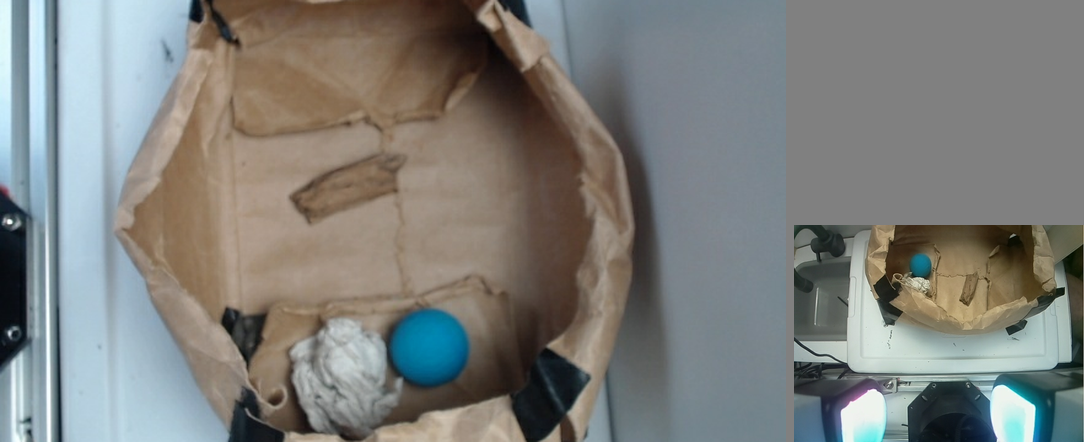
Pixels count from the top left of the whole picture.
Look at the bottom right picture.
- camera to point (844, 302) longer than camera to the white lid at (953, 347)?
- Yes.
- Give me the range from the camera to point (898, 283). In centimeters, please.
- About 16.2 centimeters from the camera.
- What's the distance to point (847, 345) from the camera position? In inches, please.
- Around 11.4 inches.
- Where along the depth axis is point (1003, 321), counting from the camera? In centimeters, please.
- It's roughly 18.2 centimeters from the lens.
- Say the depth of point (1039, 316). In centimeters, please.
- About 28.2 centimeters from the camera.
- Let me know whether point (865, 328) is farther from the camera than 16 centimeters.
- Yes.
